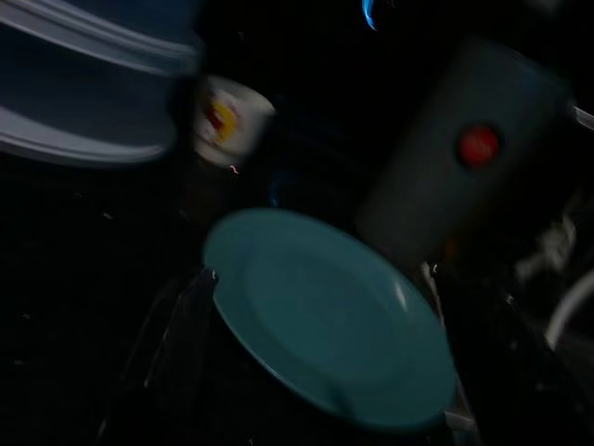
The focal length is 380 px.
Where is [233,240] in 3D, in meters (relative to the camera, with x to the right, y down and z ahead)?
(-0.055, 0.015, 0.311)

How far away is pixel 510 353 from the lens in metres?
0.075

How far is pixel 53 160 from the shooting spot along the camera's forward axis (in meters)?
0.299

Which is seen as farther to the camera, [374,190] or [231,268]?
[374,190]

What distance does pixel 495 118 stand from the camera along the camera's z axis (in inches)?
14.61

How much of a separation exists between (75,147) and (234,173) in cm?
17.6

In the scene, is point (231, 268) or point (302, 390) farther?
point (231, 268)

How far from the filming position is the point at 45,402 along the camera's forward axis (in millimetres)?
165

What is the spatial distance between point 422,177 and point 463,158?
0.145 ft

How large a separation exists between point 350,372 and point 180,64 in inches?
10.61

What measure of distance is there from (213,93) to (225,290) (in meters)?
0.243

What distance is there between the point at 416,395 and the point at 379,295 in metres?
0.111

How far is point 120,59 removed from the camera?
26.4cm

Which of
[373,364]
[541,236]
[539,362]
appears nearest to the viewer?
[539,362]

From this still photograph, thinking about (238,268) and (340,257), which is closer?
(238,268)

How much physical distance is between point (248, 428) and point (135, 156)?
0.832ft

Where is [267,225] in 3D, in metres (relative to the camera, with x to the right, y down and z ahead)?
(-0.030, 0.003, 0.351)

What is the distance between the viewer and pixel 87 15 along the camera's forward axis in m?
0.257

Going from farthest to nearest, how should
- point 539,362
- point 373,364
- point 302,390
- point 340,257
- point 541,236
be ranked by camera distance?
1. point 541,236
2. point 340,257
3. point 373,364
4. point 302,390
5. point 539,362

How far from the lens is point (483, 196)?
418 mm

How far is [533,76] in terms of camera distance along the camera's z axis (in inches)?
13.79

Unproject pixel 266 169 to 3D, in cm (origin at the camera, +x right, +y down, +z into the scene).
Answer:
(-4.4, -7.0, 50.5)

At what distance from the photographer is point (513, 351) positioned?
7.5 centimetres
